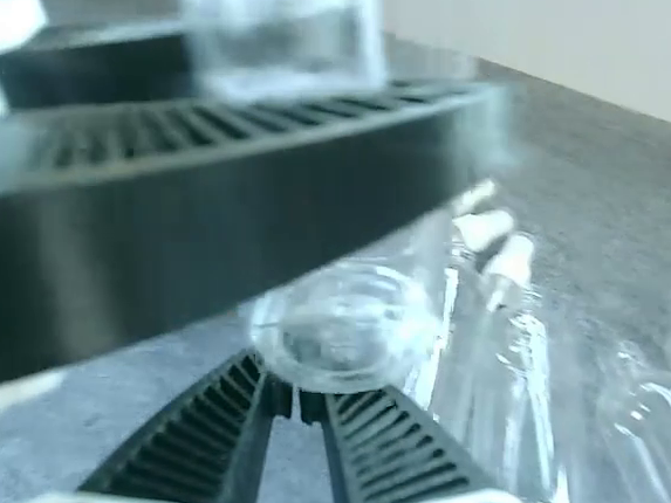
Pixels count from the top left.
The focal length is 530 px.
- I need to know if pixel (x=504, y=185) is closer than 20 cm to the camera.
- No.
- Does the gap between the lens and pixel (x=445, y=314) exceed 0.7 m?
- No.
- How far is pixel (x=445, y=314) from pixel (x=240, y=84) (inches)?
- It's about 7.9 in.
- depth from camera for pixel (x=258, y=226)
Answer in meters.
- 0.054 m, roughly.
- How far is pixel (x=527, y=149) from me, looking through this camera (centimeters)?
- Roughly 38.0 cm from the viewpoint.
